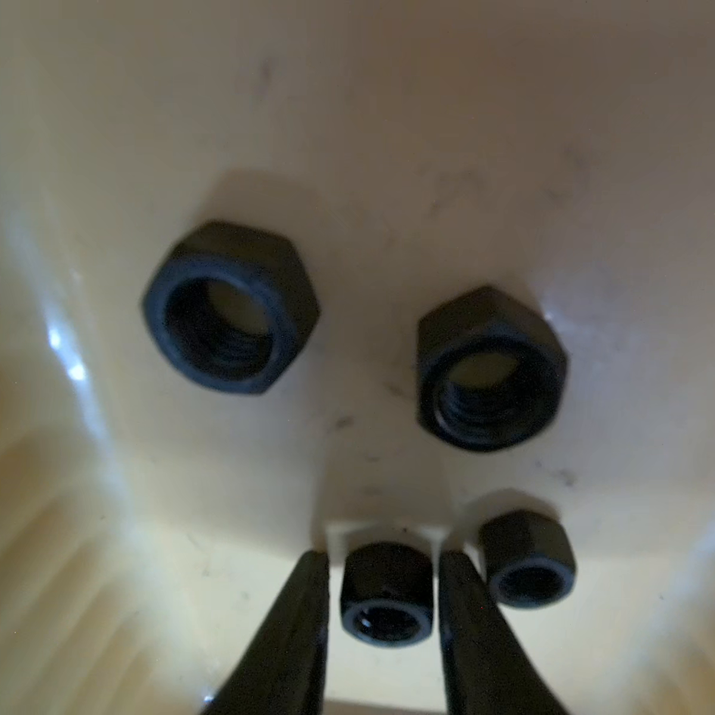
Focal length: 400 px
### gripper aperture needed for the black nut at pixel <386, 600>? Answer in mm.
20 millimetres

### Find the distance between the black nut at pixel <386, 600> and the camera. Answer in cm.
8.2 centimetres

